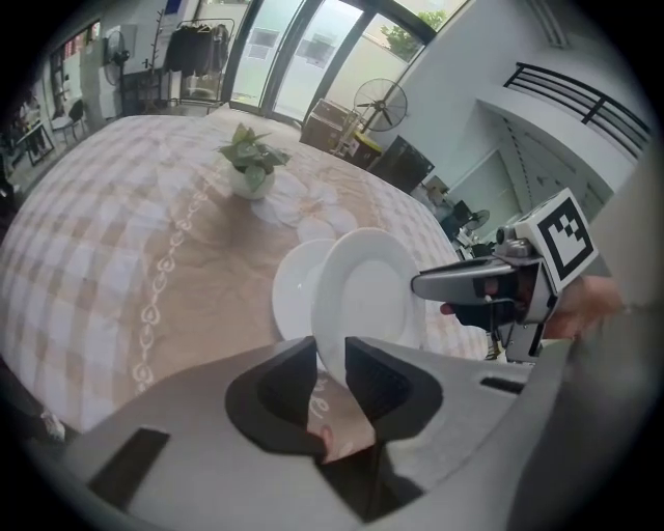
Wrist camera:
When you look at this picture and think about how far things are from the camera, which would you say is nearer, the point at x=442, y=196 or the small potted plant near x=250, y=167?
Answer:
the small potted plant near x=250, y=167
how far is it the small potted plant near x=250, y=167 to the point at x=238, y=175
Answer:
approximately 2.5 centimeters
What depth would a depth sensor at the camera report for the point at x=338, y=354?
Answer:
approximately 11.6 centimeters
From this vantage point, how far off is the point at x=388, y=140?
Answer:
approximately 208.4 centimeters
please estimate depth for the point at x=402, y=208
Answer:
approximately 42.1 centimeters
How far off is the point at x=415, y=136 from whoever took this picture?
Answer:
approximately 198.1 centimeters
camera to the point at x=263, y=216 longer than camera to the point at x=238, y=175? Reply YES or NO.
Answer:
YES
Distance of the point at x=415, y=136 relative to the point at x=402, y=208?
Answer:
approximately 277.5 centimeters
